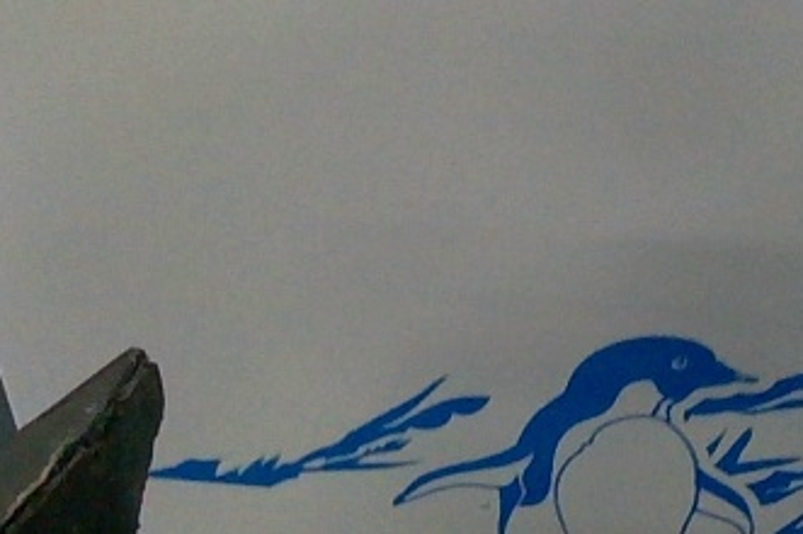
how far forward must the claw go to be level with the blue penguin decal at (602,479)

12.1 centimeters forward.

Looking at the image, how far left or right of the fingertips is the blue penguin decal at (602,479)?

Looks like 3.3 centimeters right.

